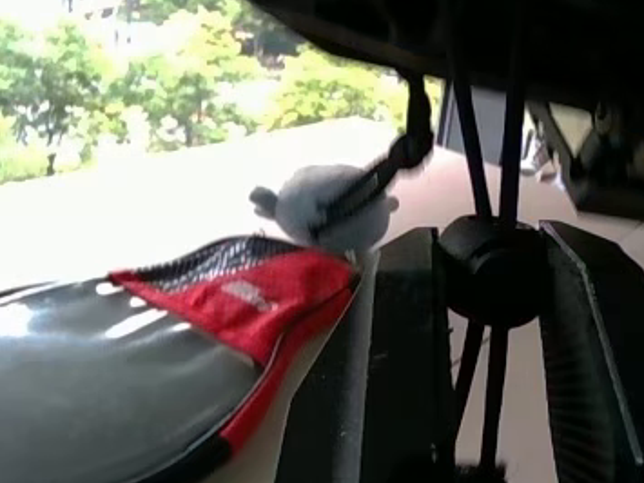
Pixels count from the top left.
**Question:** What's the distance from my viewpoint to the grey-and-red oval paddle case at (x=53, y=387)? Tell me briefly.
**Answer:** Maybe 0.359 meters.

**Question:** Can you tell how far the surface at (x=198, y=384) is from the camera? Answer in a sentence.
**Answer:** I'd say 0.354 meters.

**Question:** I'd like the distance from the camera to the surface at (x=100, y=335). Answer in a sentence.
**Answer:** Its depth is about 0.397 meters.

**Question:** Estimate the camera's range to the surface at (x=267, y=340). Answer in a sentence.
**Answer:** Its depth is about 0.378 meters.

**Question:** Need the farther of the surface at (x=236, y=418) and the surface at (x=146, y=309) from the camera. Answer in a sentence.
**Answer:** The surface at (x=146, y=309) sits farther back.

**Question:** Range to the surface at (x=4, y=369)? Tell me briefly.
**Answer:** Approximately 0.368 meters.

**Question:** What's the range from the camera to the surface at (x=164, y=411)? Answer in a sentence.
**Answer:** I'd say 0.341 meters.

